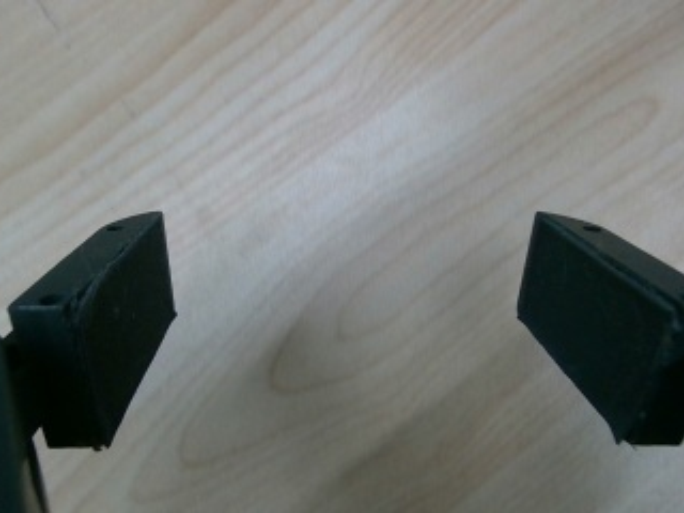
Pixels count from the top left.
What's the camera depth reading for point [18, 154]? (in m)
Roughly 0.154 m from the viewpoint.

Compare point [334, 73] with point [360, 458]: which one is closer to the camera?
It's point [360, 458].

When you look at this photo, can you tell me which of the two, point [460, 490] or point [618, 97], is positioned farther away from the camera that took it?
Point [618, 97] lies farther out.

